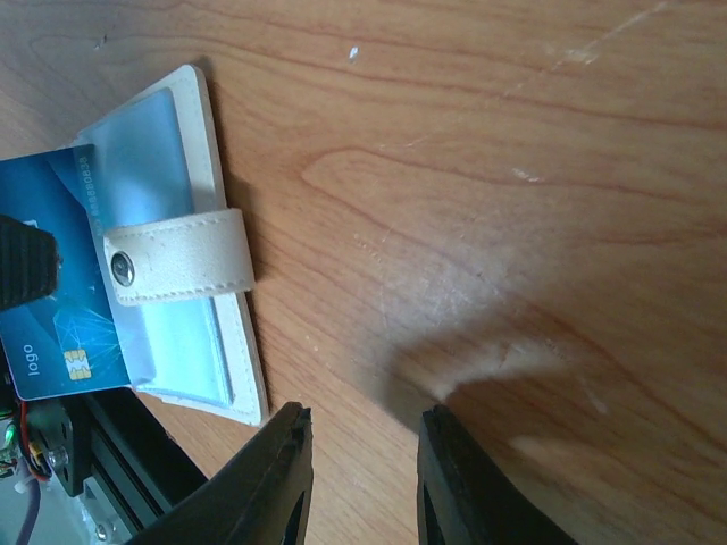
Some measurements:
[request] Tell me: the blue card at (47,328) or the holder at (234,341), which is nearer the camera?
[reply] holder
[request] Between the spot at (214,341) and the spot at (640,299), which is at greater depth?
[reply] spot at (214,341)
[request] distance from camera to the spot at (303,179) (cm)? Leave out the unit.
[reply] 10.8
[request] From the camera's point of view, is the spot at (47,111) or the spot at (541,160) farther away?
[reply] spot at (47,111)
